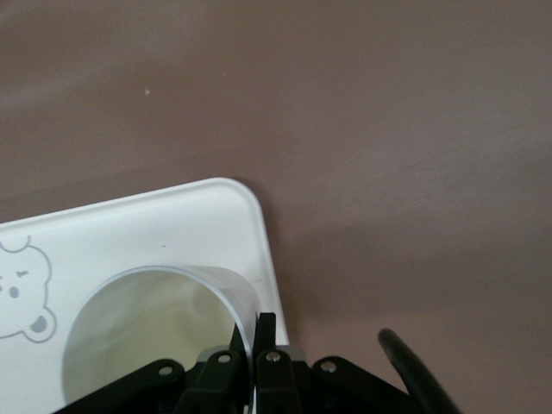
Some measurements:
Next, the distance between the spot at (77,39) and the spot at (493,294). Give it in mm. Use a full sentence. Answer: distance from the spot at (77,39) to the spot at (493,294) is roughly 393 millimetres
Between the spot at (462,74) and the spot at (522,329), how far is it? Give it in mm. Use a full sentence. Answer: The spot at (462,74) lies at a distance from the spot at (522,329) of about 201 millimetres.
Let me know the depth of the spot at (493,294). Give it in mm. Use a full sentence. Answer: The spot at (493,294) lies at roughly 255 millimetres from the camera.
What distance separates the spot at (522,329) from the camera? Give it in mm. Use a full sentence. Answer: In camera coordinates, the spot at (522,329) has a depth of 253 millimetres.
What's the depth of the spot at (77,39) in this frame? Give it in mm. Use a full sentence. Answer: The spot at (77,39) has a depth from the camera of 274 millimetres.
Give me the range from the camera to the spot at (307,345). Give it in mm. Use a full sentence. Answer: The scene depth at the spot at (307,345) is 266 millimetres.
